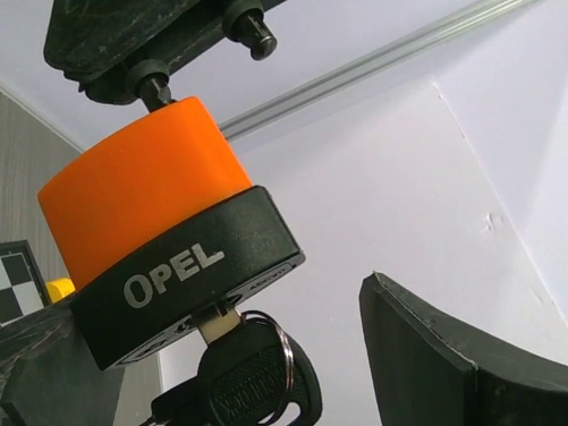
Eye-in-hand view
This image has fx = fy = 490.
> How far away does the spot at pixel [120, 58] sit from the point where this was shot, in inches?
4.4 inches.
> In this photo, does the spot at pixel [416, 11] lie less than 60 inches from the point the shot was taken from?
Yes.
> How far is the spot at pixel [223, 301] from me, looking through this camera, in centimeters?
9.3 centimeters.
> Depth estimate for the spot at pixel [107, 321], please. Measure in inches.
3.6 inches.
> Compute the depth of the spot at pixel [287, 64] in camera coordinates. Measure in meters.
0.880 meters.
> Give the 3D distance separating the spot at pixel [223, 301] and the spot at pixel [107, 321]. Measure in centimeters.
2.3 centimeters.
